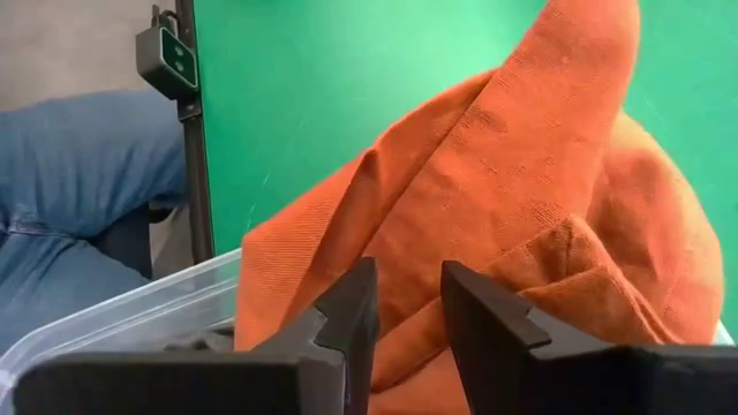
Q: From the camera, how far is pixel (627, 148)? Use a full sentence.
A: The image puts pixel (627, 148) at a depth of 10.3 centimeters.
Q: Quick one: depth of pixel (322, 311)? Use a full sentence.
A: Seen from the camera, pixel (322, 311) lies at a depth of 7.1 centimeters.
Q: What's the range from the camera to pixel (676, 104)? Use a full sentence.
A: The estimated depth of pixel (676, 104) from the camera is 27.2 centimeters.
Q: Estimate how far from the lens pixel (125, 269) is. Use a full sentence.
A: The distance between the camera and pixel (125, 269) comes out to 72.0 centimeters.
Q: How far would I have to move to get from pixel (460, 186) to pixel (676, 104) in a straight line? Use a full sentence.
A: The actual distance between pixel (460, 186) and pixel (676, 104) is close to 26.9 centimeters.
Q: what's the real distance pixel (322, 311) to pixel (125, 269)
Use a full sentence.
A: Pixel (322, 311) and pixel (125, 269) sit about 81.1 centimeters from each other.
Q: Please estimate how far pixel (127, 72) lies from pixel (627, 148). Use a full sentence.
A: Pixel (127, 72) and pixel (627, 148) are 209.4 centimeters apart.
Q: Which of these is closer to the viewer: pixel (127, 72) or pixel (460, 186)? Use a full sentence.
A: Between pixel (127, 72) and pixel (460, 186), the one that comes first in depth is pixel (460, 186).
